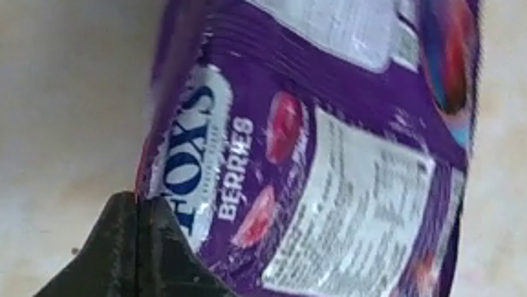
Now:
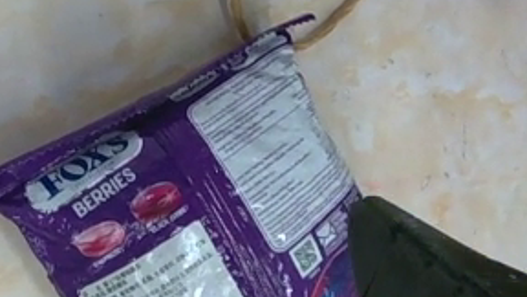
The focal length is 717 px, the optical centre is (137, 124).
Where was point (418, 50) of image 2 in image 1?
out of view
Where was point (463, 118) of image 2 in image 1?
out of view
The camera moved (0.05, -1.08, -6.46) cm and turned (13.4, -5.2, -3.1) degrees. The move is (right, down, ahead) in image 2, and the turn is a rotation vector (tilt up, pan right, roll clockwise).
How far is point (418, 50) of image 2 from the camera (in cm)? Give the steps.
Same point in image 1: out of view, so can't triangulate
Estimated depth ≈ 32.5 cm
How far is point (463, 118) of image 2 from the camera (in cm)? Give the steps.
Same point in image 1: out of view, so can't triangulate
Estimated depth ≈ 33.4 cm
